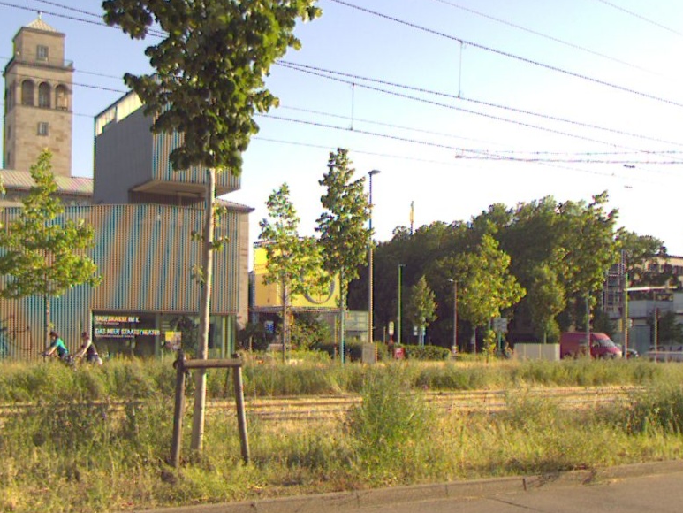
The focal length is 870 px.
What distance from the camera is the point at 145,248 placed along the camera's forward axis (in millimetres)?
40411

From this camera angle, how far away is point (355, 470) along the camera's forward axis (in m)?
7.65

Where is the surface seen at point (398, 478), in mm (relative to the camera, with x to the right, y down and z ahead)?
(494, 1902, 7771)

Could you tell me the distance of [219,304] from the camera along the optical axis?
42330 mm

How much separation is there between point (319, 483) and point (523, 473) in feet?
7.32

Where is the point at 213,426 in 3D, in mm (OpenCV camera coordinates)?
(-1327, 1670, 8738)

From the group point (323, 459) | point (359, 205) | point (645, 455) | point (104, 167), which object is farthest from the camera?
point (104, 167)

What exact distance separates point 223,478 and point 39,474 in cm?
161

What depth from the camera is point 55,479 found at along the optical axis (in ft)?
22.3

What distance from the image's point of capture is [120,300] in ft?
130

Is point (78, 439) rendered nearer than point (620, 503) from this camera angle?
No

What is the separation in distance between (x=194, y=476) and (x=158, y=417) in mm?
2468

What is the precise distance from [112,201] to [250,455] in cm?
3294

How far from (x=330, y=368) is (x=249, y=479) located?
13.2 metres

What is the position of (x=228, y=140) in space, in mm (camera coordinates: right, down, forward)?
(-1070, -1038, 8150)

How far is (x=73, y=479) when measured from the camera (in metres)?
6.83

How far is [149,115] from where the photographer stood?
27.5 ft

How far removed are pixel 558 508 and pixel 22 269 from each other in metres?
27.1

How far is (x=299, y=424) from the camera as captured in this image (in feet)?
35.9

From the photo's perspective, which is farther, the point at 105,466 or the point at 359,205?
the point at 359,205

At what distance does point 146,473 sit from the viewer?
7356 millimetres

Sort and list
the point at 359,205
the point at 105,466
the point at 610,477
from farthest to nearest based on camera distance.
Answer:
the point at 359,205 → the point at 610,477 → the point at 105,466

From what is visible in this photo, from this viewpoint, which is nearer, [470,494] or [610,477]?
[470,494]
